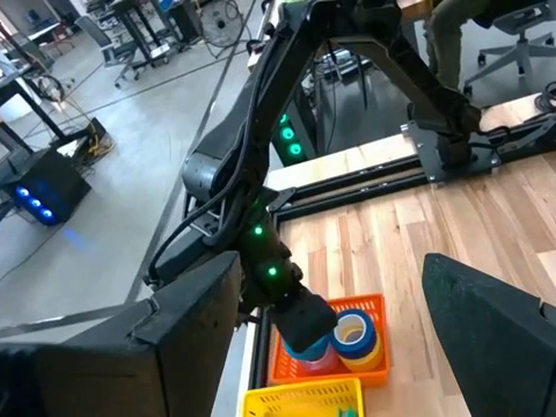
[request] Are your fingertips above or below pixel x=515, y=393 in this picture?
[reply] above
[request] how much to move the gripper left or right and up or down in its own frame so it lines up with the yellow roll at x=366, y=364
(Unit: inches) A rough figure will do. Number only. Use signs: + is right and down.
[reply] (3, 11)
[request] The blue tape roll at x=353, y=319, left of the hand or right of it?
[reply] right
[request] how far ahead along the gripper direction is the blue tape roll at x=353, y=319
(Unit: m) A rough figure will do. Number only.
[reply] 0.33
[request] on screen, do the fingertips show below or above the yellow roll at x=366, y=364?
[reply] above
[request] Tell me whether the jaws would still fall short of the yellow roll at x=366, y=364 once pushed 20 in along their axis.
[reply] nope
